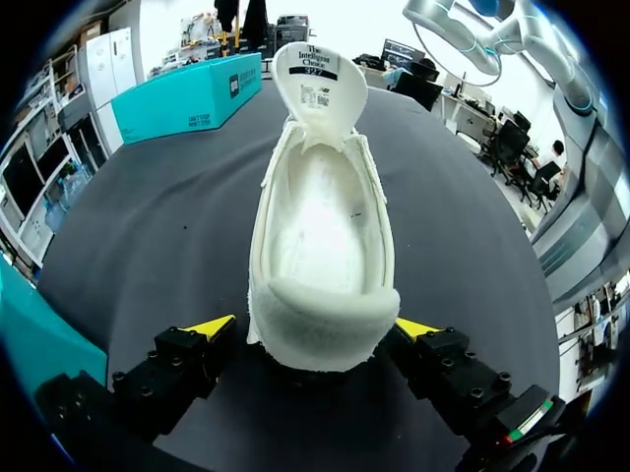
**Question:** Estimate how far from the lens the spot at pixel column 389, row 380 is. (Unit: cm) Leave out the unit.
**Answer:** 13.2

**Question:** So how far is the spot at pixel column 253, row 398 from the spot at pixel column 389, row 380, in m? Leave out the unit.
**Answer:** 0.106

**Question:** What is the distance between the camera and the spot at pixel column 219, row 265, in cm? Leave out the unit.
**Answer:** 17.7

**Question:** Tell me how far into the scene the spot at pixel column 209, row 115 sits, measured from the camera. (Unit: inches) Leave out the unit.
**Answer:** 12.3

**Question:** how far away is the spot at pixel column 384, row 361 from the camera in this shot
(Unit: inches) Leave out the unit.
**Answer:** 5.6

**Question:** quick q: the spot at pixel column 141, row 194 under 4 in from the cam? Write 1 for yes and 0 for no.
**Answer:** 0

